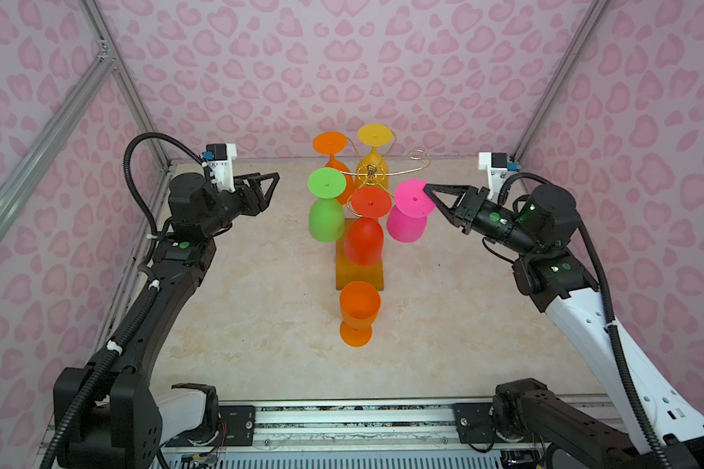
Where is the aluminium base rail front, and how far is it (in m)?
(429, 426), 0.764 m
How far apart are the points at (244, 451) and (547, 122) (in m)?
1.162
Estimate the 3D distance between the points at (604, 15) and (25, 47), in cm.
124.9
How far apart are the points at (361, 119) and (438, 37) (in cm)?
31.4
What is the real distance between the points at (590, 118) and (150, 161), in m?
1.272
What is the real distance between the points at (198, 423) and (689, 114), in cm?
105.9
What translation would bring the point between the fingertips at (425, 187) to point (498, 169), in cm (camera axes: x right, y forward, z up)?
11.4, -3.9, 3.0
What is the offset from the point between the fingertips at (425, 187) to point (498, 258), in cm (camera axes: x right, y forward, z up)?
10.1, -6.4, -11.8
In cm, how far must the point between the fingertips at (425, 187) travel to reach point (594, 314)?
30.3
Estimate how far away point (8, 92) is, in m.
0.668
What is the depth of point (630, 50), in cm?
81.9
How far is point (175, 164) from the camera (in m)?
1.238
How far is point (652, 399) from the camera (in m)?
0.410
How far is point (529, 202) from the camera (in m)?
0.537
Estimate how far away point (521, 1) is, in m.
0.887
